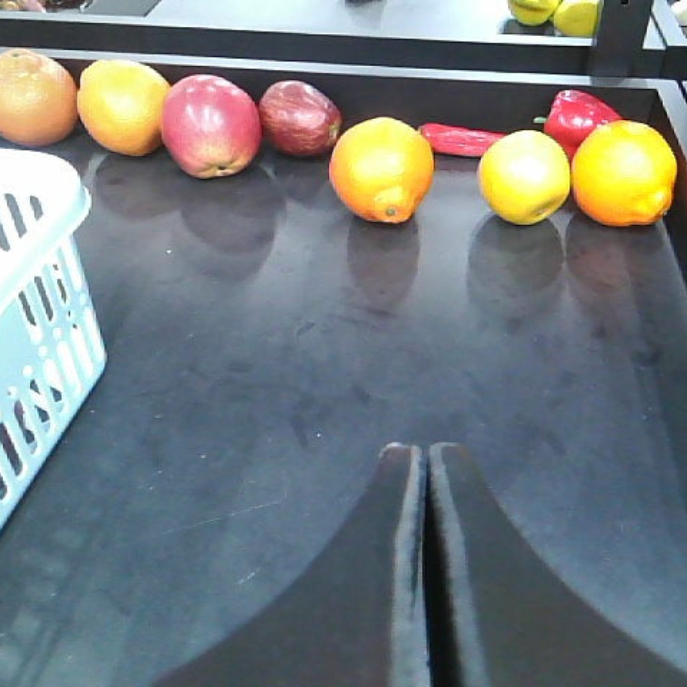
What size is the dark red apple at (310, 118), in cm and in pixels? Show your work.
Physical size ≈ 8.1 cm
Edge pixels: (261, 118), (341, 118)
Size in the image = 341 - 261 = 80 px
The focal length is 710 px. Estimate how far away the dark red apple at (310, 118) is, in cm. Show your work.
Distance from the camera = focal length × physical size / size in the image = 710 × 8.1 / 80 = 71.9 cm
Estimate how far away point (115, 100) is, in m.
0.689
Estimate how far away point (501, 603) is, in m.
0.073
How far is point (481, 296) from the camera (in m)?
0.590
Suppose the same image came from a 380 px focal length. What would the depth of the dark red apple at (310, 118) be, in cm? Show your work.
Distance from the camera = focal length × physical size / size in the image = 380 × 8.1 / 80 = 38.5 cm
